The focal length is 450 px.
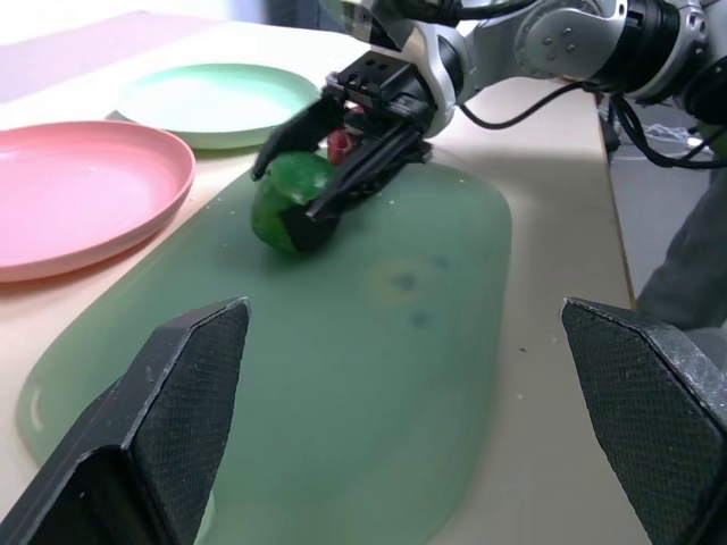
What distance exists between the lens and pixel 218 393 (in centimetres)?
8.2

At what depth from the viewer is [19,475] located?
172mm

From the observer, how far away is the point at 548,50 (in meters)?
0.29

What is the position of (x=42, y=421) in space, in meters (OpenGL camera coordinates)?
(-0.136, -0.063, -0.188)

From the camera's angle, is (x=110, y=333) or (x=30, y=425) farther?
(x=110, y=333)

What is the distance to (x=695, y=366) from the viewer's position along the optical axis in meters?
0.07

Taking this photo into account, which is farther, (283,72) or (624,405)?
(283,72)

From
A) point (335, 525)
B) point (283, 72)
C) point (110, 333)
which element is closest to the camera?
point (335, 525)

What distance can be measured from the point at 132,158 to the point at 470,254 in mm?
277

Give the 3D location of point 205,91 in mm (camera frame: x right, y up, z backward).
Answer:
(-170, 197, -481)

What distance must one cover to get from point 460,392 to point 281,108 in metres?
0.36

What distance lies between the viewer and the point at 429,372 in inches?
8.54

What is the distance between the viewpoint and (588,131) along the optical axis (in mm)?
463

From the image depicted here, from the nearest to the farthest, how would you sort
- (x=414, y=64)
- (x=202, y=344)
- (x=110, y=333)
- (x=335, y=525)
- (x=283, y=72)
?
(x=202, y=344) → (x=335, y=525) → (x=110, y=333) → (x=414, y=64) → (x=283, y=72)

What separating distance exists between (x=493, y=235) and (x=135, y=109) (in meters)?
0.34

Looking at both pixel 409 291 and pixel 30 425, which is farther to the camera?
pixel 409 291

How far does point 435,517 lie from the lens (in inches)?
6.53

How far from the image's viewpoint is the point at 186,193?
12.15 inches

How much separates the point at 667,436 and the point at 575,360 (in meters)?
0.03

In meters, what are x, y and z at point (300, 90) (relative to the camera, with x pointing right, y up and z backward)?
(-0.067, 0.197, -0.479)

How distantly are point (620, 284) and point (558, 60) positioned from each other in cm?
15.3

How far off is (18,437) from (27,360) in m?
0.04

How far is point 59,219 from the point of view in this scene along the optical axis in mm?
297
